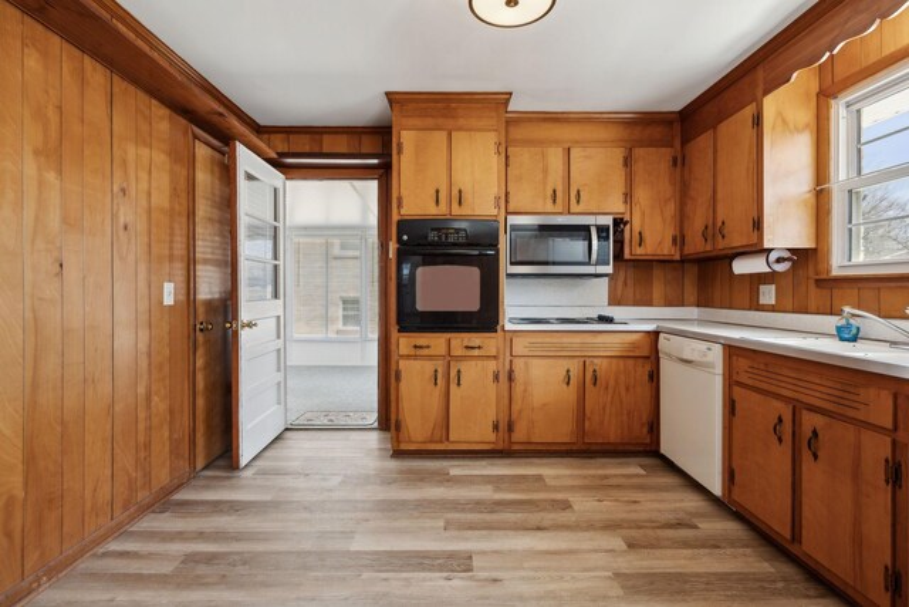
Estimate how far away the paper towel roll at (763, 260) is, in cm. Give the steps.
Edge pixels: (730, 264), (796, 259)
Real size ≈ 37.1 cm
Size in pixels = √((796 - 730)² + (264 - 259)²) = 66 px
Focal length ≈ 440 px
Distance from the camera = focal length × real size / size in pixels = 440 × 37.1 / 66 = 247.3 cm
